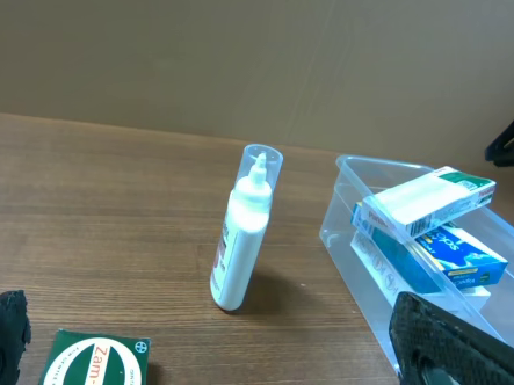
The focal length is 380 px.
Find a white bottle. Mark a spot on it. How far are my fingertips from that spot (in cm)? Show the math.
Where the fingertips would meet: at (208, 310), depth ≈ 9.5 cm
White bottle: at (251, 197), depth ≈ 27.5 cm
Ahead = object depth − fingertip depth = 27.5 − 9.5 = 18.0 cm
Right of the fingertips ≈ 2.9 cm
Down from the fingertips ≈ -1.9 cm
Straight-line distance = √(ahead² + right² + down²) = √(18.0² + 2.9² + (-1.9)²) = 18.3 cm
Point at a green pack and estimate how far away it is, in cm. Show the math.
Pixel: (93, 360)
Edges: (49, 356), (146, 367)
Size in pixels = √((146 − 49)² + (367 − 356)²) = 98 px
Real size ≈ 5.9 cm
Distance = focal length × real size / size in pixels = 380 × 5.9 / 98 = 22.9 cm
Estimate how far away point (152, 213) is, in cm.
41.2
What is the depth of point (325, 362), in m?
0.29
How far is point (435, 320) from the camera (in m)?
0.08
